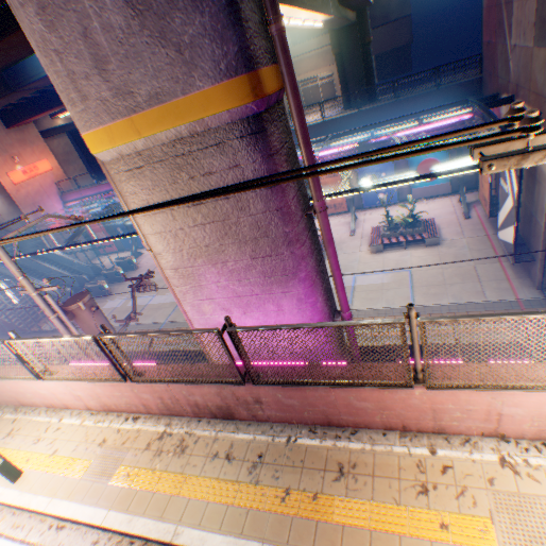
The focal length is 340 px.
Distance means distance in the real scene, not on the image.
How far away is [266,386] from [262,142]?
12.1 feet

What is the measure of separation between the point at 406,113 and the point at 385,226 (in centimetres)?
785

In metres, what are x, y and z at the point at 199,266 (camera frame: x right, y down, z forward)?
(-1.41, -0.12, 6.54)

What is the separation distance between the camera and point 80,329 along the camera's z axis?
24747 mm

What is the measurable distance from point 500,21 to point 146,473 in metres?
22.5

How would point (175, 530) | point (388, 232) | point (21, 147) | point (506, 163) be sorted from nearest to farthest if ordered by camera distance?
point (506, 163) → point (175, 530) → point (388, 232) → point (21, 147)

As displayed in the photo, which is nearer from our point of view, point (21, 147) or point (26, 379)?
point (26, 379)

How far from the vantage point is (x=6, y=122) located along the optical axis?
31153 mm

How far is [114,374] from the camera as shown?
682 cm

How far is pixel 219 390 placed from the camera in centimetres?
576

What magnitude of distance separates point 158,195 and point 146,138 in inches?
37.2

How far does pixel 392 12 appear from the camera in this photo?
36.4 metres

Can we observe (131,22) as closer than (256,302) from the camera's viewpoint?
Yes

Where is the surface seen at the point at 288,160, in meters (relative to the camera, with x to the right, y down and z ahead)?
(0.26, -1.82, 5.63)

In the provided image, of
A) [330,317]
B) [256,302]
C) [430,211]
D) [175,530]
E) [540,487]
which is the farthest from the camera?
[430,211]

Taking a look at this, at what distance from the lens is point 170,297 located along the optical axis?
24.6 m

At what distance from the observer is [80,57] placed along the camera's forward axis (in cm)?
490

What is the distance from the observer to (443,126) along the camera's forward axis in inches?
895

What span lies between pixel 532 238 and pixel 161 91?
52.6 ft

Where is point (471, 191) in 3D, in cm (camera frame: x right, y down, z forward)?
(1414, -575, 2430)

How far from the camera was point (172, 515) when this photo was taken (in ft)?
16.6

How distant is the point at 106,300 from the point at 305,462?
87.3 feet

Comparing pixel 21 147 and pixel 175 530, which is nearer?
pixel 175 530
